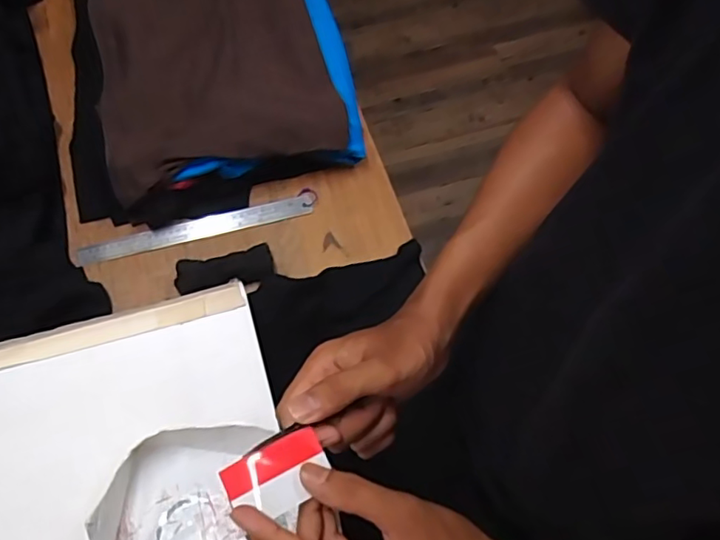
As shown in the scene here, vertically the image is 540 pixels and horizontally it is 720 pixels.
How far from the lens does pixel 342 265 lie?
770mm

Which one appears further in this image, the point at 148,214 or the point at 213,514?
the point at 148,214

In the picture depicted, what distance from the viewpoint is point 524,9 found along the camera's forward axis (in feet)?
6.581

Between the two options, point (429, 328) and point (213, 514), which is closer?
point (429, 328)

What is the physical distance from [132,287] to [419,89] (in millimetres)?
1343

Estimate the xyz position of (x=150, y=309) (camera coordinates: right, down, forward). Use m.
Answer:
(-0.212, 0.039, 0.569)

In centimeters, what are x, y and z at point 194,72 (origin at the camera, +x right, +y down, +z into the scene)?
(-24.0, -28.6, 79.5)

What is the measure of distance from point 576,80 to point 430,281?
189 millimetres

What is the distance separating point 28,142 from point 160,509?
0.490 meters

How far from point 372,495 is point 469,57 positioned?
1818mm

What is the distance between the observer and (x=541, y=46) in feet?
6.346

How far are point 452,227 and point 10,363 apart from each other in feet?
4.367

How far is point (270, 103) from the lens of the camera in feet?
2.550

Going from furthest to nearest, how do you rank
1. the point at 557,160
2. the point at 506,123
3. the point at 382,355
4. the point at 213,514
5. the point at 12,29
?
the point at 506,123 > the point at 12,29 > the point at 213,514 > the point at 557,160 > the point at 382,355

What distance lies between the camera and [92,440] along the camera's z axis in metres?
0.517

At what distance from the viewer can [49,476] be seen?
50.6cm

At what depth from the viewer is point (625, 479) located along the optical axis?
0.396m

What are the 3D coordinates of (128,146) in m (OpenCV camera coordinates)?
(-0.307, -0.164, 0.730)

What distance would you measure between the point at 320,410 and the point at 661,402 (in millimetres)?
228

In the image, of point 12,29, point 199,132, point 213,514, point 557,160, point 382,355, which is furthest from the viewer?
point 12,29

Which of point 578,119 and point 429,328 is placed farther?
point 578,119

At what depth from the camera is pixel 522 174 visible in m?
0.453

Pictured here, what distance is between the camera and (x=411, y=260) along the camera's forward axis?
76.4cm
